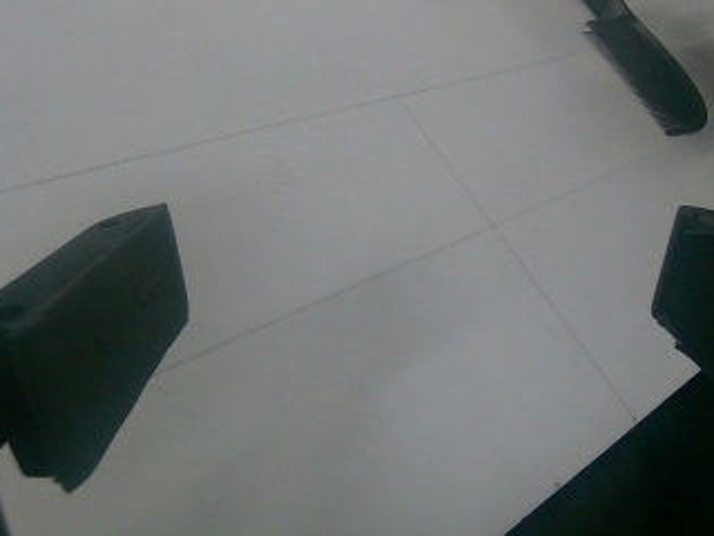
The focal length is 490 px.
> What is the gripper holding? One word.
Nothing
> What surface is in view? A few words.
White surface with thin lines
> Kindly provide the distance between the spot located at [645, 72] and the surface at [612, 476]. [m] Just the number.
0.289
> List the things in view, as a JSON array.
["two dark gripper fingers", "dark elongated object with a narrow neck", "white surface with thin lines", "dark area in the corner"]
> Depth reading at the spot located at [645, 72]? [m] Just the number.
0.334
